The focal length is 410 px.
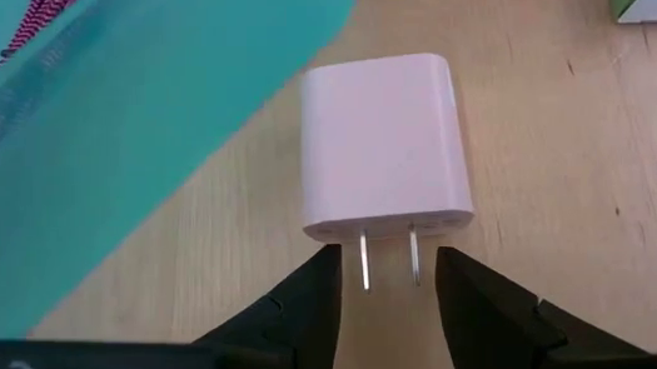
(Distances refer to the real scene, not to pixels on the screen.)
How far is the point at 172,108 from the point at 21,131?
0.112 feet

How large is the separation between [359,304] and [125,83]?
0.268 ft

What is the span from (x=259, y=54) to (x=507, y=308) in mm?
95

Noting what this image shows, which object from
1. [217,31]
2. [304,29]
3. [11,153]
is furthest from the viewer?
[304,29]

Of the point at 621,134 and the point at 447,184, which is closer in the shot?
the point at 447,184

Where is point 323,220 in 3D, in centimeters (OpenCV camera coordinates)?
(-0.1, 0.9, 9.8)

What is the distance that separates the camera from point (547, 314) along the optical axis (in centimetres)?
6.5

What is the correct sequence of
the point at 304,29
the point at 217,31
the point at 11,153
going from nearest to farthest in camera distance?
1. the point at 11,153
2. the point at 217,31
3. the point at 304,29

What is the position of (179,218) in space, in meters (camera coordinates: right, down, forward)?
(-0.048, 0.011, 0.134)

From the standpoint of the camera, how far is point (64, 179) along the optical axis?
9.5cm

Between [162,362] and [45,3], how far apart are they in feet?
0.555

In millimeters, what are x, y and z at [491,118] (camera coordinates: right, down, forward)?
(51, -21, 125)

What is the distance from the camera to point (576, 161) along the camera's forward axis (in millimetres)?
115

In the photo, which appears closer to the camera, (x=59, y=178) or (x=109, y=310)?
(x=59, y=178)

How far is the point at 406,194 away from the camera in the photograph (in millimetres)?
95

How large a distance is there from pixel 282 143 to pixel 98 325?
81 mm

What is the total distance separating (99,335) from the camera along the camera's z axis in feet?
0.416

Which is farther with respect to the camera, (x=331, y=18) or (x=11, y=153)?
(x=331, y=18)

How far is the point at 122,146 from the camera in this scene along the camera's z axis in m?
0.102

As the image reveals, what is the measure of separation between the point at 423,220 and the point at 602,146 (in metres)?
0.062

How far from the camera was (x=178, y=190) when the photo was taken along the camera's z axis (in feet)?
0.450

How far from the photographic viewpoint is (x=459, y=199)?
9.4 centimetres

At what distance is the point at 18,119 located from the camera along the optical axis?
76mm
